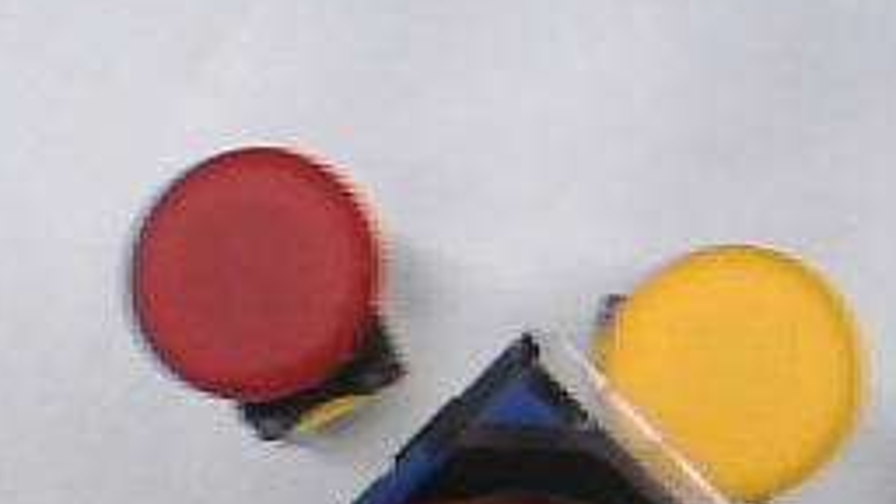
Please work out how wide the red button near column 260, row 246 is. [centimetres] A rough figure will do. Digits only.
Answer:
4
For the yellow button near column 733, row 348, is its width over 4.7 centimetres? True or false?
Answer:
False.
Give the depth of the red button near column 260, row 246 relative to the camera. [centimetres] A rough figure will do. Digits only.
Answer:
26
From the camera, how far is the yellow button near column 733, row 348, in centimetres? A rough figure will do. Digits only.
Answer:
25
